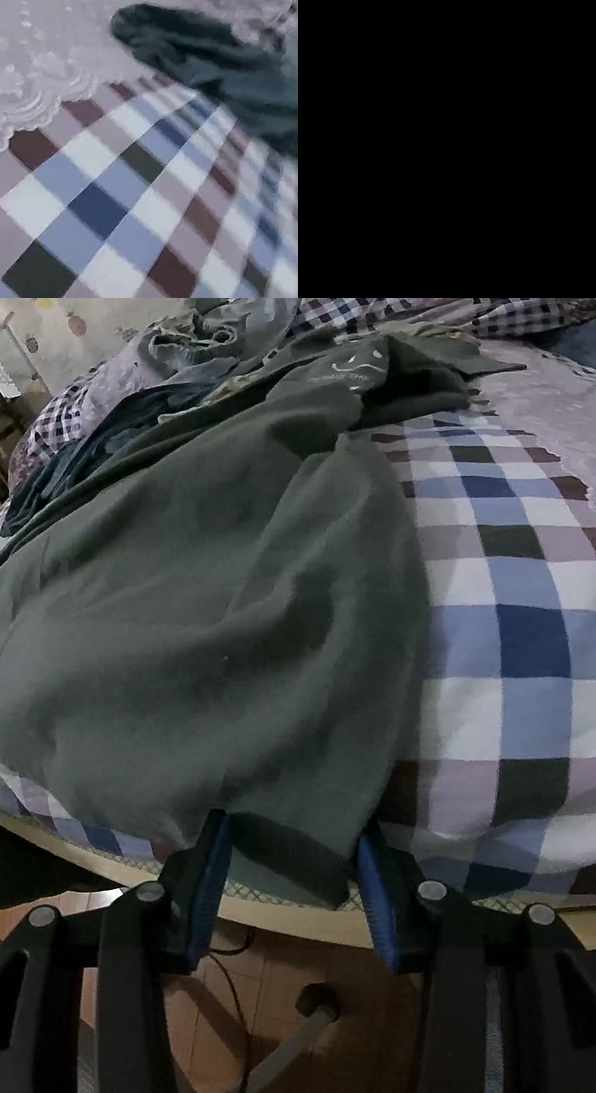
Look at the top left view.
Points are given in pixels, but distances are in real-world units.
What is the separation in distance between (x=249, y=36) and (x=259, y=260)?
2.133 feet

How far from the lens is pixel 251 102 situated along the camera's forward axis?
1.271 ft

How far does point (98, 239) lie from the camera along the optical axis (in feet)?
0.51

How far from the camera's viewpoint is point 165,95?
31.2 cm

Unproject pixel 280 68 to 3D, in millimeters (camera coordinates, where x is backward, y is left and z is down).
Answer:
(-436, -173, -115)

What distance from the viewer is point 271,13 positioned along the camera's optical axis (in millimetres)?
729

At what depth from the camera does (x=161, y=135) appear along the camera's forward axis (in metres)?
0.24

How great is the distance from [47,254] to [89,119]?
94mm

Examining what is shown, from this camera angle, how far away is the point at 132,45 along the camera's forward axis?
0.36 meters

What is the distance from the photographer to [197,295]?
16.1cm

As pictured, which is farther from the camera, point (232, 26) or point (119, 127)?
point (232, 26)

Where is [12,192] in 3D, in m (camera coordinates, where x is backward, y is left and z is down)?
(-0.149, 0.063, 0.018)

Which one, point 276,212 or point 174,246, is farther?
point 276,212

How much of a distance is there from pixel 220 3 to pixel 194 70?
47.2 cm

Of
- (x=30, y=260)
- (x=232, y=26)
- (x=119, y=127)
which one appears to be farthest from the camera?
(x=232, y=26)

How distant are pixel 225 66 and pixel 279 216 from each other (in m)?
0.20

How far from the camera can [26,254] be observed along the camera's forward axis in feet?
0.44

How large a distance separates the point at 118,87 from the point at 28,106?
81 millimetres

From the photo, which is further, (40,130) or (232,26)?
(232,26)

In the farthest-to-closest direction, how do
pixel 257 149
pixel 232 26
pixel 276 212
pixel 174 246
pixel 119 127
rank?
pixel 232 26 > pixel 257 149 > pixel 276 212 > pixel 119 127 > pixel 174 246

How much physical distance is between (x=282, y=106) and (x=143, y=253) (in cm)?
30.6

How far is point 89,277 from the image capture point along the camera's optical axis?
13.9cm

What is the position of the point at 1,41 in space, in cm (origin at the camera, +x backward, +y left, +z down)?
(-22.5, 10.4, -8.3)
